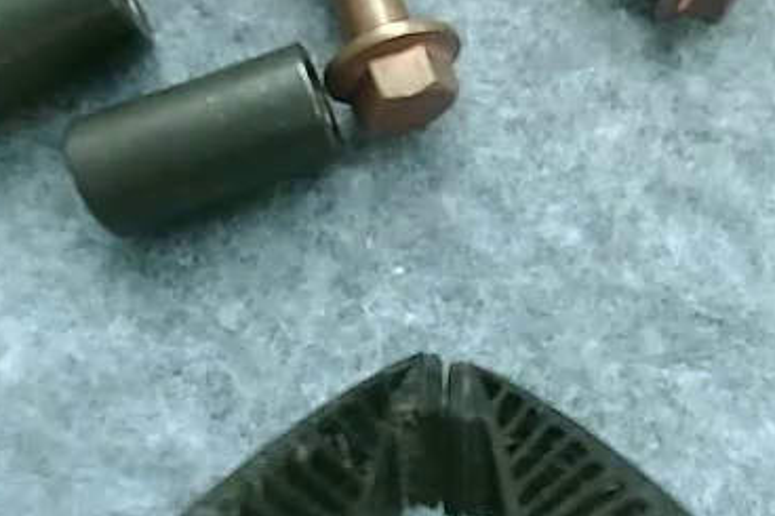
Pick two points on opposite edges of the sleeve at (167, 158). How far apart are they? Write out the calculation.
Real span ≈ 3.5 cm
Opposite edges: (78, 190), (327, 103)
Span in pixels = √((327 − 78)² + (190 − 103)²) = 264 px
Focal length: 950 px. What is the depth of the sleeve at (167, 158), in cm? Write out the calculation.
Depth = focal length × real span ÷ span in pixels = 950 × 3.5 ÷ 264 = 12.6 cm
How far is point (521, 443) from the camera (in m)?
0.109
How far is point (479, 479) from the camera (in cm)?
11.1
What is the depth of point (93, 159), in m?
0.128
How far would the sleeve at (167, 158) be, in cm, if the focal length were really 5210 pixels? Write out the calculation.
Depth = focal length × real span ÷ span in pixels = 5210 × 3.5 ÷ 264 = 69.1 cm
